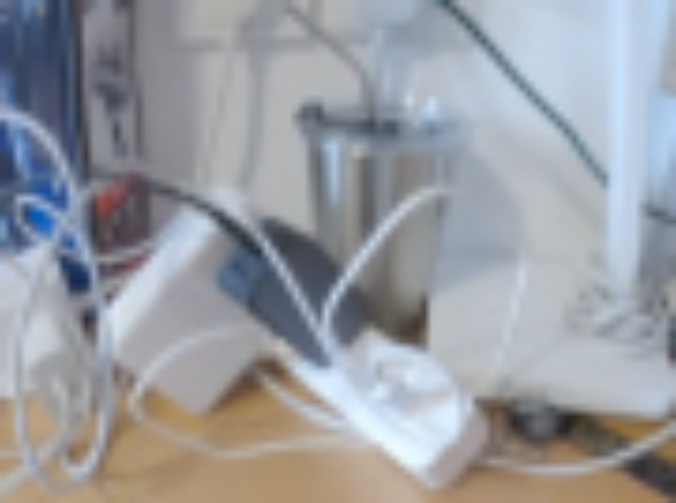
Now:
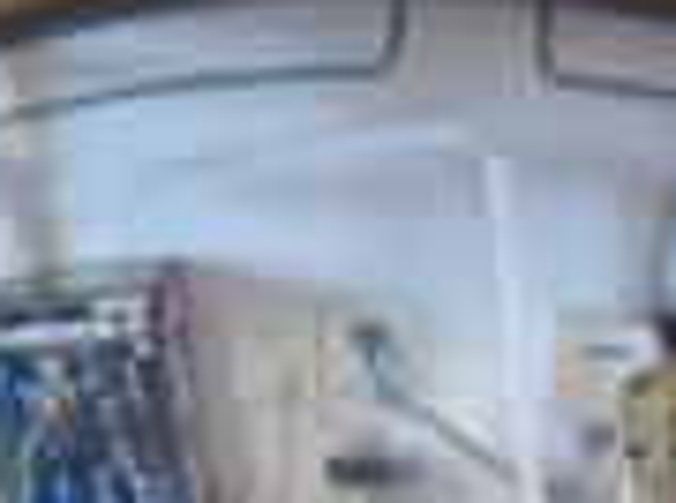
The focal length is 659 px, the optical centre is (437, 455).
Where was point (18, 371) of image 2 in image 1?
out of view
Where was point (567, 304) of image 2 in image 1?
out of view
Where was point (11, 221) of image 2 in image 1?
out of view
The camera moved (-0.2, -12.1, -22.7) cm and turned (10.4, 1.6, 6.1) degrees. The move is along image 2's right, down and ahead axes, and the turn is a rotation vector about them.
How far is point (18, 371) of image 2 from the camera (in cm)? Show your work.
Match in image 1: out of view, so can't triangulate
Estimated depth: about 46.0 cm
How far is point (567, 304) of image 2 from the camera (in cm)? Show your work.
Match in image 1: out of view, so can't triangulate
Estimated depth: about 55.5 cm
